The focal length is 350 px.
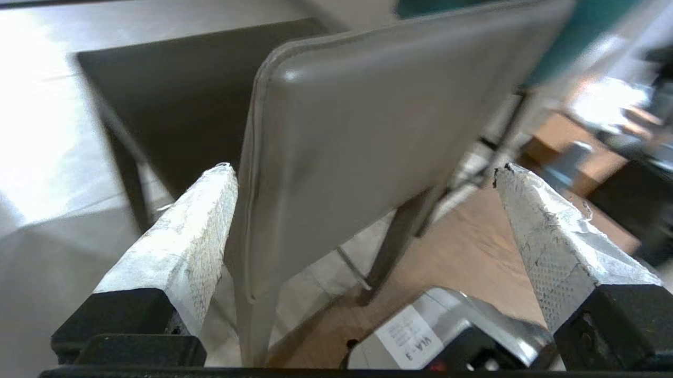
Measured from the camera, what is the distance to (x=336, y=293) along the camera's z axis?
0.927 m

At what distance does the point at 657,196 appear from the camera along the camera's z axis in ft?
4.031

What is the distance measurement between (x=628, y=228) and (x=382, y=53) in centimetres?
162.3

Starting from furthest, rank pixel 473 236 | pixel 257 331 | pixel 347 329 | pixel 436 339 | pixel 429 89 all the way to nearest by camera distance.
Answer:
pixel 473 236
pixel 347 329
pixel 436 339
pixel 257 331
pixel 429 89

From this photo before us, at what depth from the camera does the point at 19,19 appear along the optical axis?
4.530ft

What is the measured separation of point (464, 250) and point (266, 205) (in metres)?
1.021

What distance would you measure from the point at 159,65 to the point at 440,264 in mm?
905

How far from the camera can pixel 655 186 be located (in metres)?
1.223

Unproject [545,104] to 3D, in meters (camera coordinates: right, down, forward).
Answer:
(0.738, -0.298, 1.211)

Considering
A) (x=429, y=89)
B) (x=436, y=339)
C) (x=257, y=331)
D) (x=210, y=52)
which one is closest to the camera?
(x=429, y=89)

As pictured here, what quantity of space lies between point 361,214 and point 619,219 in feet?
4.883

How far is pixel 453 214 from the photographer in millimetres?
1197

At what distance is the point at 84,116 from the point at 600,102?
1.877m

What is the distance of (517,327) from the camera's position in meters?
0.727

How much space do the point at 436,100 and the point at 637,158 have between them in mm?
1392

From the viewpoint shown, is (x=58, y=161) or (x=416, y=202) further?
(x=58, y=161)

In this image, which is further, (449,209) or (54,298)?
(449,209)

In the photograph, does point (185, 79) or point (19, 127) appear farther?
point (19, 127)

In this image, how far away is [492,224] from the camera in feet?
3.967

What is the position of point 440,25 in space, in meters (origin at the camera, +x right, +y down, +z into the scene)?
(0.066, -0.103, 0.218)

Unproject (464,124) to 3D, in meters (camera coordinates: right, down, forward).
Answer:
(0.141, -0.071, 0.378)

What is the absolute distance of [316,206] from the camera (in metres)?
0.260

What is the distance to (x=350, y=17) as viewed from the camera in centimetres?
175.0
